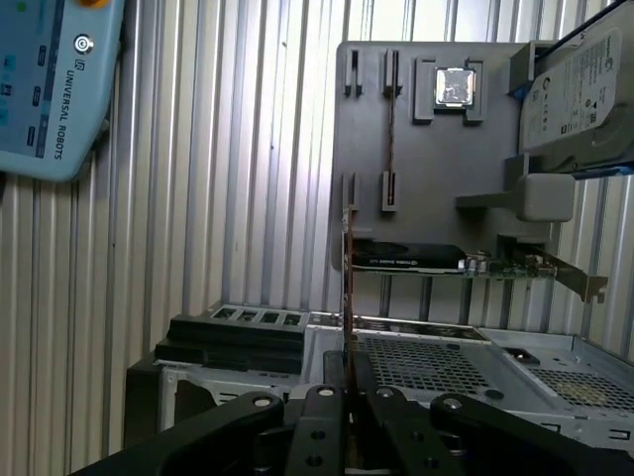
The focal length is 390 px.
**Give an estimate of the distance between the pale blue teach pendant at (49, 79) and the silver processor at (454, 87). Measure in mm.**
Roughly 364 millimetres.

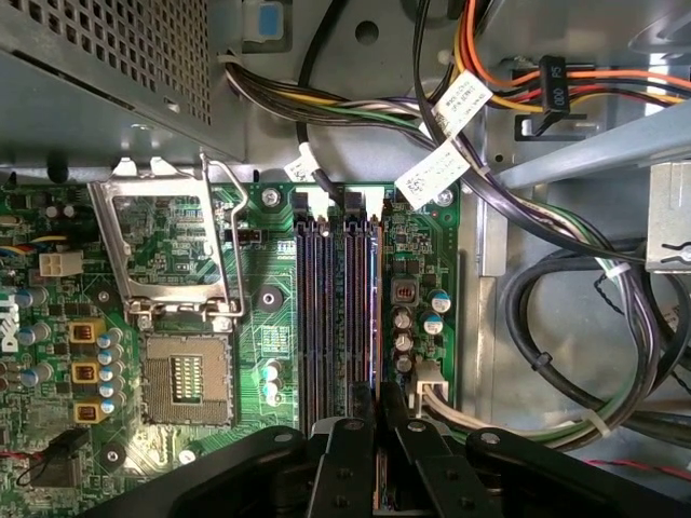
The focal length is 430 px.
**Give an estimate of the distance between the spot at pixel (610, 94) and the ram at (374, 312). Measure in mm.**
Roughly 122 millimetres.

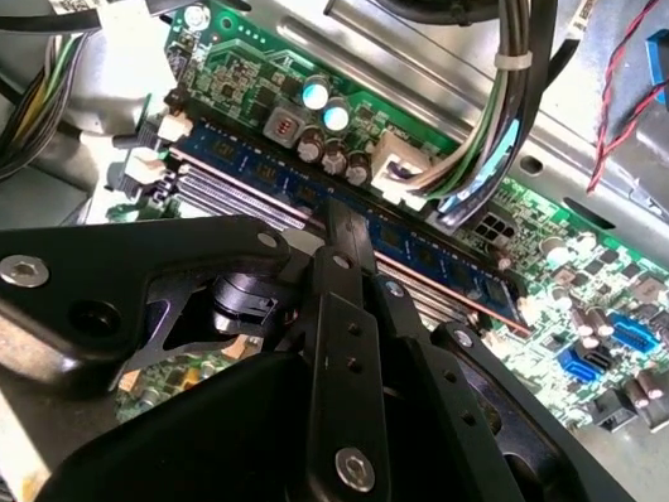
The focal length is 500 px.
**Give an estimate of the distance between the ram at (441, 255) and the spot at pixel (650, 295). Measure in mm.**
Roughly 91 millimetres.

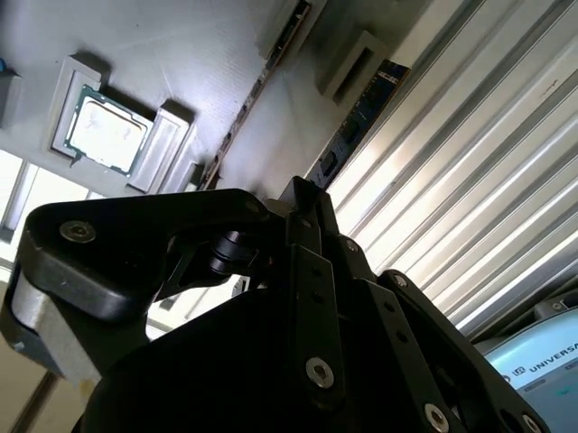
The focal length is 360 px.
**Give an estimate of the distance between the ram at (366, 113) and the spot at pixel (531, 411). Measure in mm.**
Roughly 108 millimetres.

